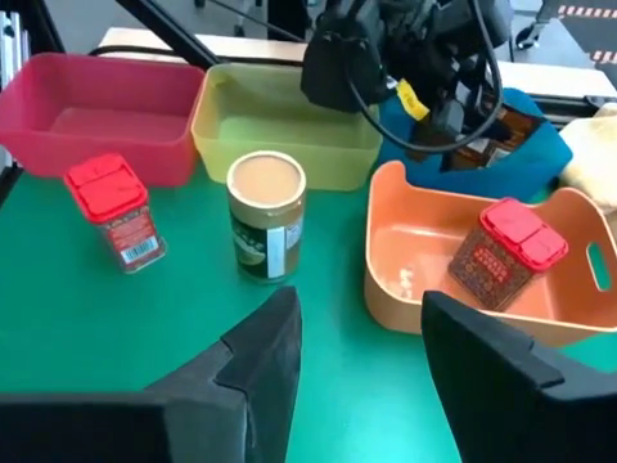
Camera-to-point at [235, 318] range? (Unit: centimeters) Tell me briefly.
Approximately 35.9 centimetres.
how far away is the point at [462, 122] from the camera in this shot
(Unit: centimeters) Tell me briefly.
Around 34.8 centimetres.
How far is the salmon tray located at [423, 278] from where the picture was taken? (Unit: centimeters) Tell me briefly.
39.2 centimetres, roughly.
How far apart, point to point, are the salmon tray located at [423, 278] and the point at [175, 98]? (Unit: centimeters) Tell me briefly.
Somewhere around 34.5 centimetres.
Quick check: how far is the point at [462, 122] from the point at [522, 413]? (Unit: centimeters) Answer in a sentence.
My estimate is 32.7 centimetres.
Is the distance from the camera to the point at [540, 255] greater than the distance to the point at [522, 413]?
Yes.
What is the true 3D distance from the point at [53, 301] to the point at [53, 135]? (Unit: centimeters) Tell me briefly.
Somewhere around 15.1 centimetres.
distance camera the point at [175, 98]
(Unit: centimeters) Answer in a sentence.
It's 48.7 centimetres away.
